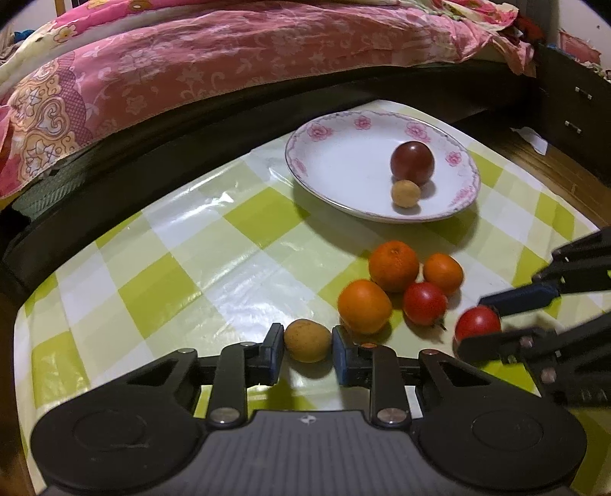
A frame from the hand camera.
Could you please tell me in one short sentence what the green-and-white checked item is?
It is a tablecloth.

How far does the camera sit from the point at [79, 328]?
0.168 m

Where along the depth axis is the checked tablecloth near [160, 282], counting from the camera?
0.198 m

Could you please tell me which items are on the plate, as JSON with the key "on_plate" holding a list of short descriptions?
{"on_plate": ["dark red round item", "small tan round item"]}

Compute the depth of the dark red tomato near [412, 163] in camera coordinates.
0.226 m

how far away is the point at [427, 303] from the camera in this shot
0.162 m

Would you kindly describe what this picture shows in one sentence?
A black gripper is around a small tan round item, with orange and red round items and a flowered plate nearby on a checked cloth, and a bed with colorful covers behind.

